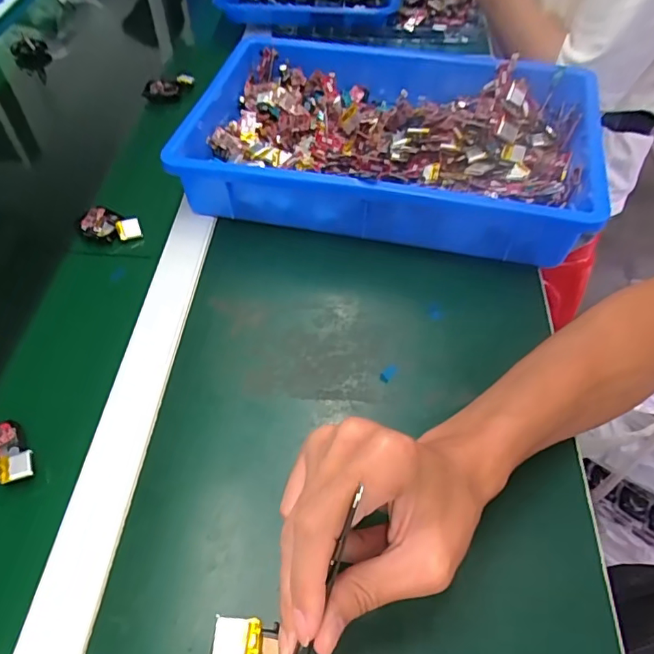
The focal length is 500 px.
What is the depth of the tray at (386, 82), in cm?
49.9
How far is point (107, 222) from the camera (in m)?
0.48
